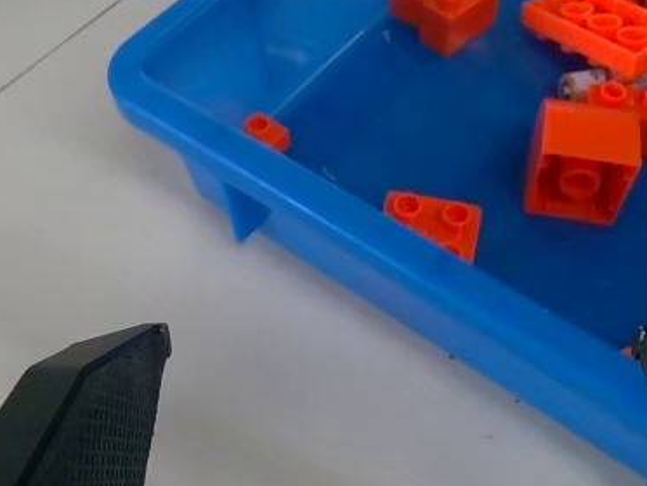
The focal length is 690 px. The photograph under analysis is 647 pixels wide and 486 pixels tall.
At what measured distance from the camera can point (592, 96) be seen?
0.24 m

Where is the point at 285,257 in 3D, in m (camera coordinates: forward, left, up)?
(0.226, 0.012, -0.005)

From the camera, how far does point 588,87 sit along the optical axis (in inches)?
9.49

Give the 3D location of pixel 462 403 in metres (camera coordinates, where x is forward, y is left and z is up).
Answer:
(0.197, -0.041, -0.047)

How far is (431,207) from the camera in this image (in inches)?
8.41

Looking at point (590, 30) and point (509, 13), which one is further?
point (509, 13)

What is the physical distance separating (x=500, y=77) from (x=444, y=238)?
9.2 cm

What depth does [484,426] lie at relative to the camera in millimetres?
193

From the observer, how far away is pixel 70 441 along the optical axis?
0.07 m

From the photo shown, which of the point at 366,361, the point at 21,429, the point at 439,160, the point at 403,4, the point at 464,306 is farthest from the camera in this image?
the point at 403,4

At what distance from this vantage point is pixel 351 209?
0.17 meters

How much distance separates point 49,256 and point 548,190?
168 millimetres

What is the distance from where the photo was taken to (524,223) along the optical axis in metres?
0.23

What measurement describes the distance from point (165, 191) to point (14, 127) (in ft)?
0.23

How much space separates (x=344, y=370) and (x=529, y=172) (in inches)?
3.57

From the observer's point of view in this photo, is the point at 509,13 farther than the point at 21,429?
Yes

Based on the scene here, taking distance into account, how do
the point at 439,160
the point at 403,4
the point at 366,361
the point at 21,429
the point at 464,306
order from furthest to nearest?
the point at 403,4 > the point at 439,160 > the point at 366,361 > the point at 464,306 > the point at 21,429

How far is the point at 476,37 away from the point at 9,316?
203 millimetres

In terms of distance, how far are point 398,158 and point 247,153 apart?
0.08m

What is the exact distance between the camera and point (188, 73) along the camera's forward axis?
0.22 m

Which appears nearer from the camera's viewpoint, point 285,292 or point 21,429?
point 21,429

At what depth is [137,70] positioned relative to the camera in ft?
0.66

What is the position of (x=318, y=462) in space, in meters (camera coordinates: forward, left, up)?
(0.189, 0.001, -0.062)
